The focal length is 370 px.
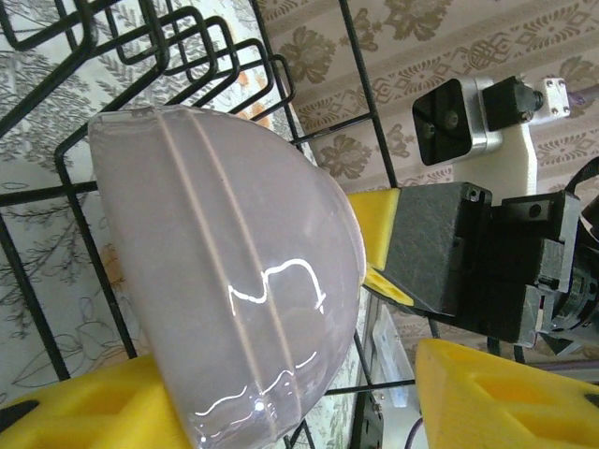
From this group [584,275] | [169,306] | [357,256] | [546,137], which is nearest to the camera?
[169,306]

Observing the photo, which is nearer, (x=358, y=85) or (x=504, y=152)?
(x=504, y=152)

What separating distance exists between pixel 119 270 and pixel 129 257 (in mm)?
126

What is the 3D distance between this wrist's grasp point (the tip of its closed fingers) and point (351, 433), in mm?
344

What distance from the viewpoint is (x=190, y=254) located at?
0.067m

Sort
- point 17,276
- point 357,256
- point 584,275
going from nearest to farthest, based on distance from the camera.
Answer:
point 357,256 → point 17,276 → point 584,275

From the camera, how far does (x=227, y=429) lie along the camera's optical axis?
7.3 cm

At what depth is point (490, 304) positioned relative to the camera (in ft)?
0.503

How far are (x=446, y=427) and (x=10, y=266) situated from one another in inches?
6.01

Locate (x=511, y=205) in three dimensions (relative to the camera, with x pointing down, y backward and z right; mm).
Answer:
(-9, -167, 96)

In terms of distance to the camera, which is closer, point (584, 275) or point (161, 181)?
point (161, 181)

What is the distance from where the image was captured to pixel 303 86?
47.2 centimetres

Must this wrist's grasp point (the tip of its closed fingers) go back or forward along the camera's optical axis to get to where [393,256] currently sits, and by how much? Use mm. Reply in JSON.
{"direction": "forward", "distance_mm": 55}

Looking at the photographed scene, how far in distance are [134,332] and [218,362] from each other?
0.419 ft

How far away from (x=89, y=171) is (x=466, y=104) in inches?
7.50

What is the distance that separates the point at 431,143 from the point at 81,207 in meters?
0.187

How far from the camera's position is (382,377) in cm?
51.0

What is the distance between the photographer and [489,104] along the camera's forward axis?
18.6 cm

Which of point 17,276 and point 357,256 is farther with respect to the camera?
point 17,276

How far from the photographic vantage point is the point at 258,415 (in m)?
0.075

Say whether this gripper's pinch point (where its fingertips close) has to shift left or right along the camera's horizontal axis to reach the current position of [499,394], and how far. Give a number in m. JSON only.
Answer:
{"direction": "right", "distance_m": 0.037}

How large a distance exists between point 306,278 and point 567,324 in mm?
178

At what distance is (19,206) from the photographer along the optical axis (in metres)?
0.141

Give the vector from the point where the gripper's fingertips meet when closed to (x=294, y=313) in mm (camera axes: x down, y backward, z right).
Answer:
(-15, 15, -4)

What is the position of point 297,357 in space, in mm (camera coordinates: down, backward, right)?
(29, -79, -1)

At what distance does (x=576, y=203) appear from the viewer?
151 mm

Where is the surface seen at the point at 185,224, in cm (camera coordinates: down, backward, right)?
(0.0, -6.8, -2.2)
